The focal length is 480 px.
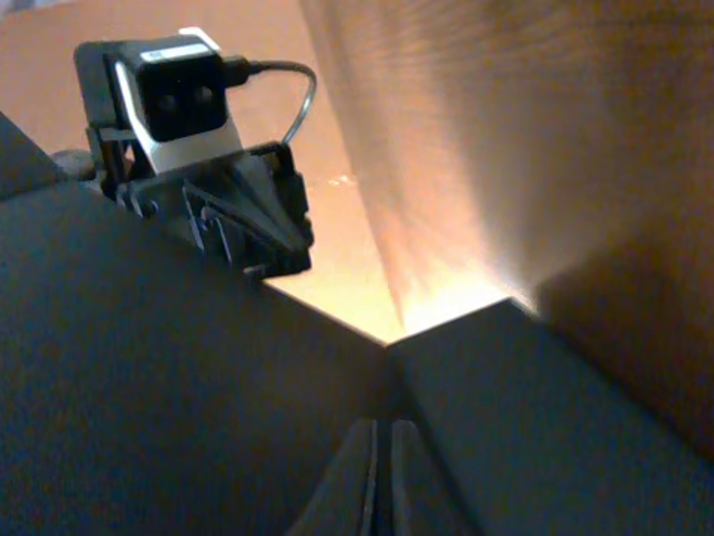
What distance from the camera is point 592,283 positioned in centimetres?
20.5

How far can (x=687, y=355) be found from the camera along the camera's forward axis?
0.158m

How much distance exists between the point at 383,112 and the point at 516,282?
0.272m

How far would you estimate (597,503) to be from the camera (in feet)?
0.520

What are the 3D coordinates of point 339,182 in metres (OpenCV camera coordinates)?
(-0.031, -0.165, 0.937)

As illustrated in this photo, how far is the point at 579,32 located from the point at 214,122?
7.06 inches

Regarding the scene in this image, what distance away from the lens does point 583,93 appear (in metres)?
0.169

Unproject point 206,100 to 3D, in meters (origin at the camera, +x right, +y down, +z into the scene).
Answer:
(-0.076, -0.085, 0.248)

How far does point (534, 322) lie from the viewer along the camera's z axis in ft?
0.894

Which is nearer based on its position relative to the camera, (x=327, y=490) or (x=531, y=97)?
(x=327, y=490)

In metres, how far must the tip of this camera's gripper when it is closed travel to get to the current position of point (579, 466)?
0.118

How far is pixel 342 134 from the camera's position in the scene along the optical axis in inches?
34.60

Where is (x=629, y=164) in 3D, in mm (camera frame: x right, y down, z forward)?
(91, -35, 155)

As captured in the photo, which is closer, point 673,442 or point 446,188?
point 673,442

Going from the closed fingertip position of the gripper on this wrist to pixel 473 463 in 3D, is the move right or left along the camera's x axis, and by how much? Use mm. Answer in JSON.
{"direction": "right", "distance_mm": 41}

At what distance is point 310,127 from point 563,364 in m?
0.762

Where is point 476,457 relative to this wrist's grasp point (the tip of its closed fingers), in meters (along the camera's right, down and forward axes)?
(0.043, 0.042, 0.097)

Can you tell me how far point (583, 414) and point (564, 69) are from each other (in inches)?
5.47

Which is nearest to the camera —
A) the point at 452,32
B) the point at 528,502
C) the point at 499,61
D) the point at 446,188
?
the point at 528,502

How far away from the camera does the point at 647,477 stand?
6.41 inches

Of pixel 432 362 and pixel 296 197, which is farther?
pixel 296 197

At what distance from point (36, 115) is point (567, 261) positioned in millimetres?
983

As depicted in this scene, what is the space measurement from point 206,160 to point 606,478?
0.785ft

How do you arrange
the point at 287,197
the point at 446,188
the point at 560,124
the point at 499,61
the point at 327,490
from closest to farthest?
the point at 327,490, the point at 560,124, the point at 499,61, the point at 287,197, the point at 446,188

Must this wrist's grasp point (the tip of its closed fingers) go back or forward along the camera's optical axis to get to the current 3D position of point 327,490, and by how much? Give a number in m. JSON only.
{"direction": "back", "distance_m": 0.029}

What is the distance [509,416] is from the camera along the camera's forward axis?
8.24 inches

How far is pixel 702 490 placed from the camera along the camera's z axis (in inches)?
6.04
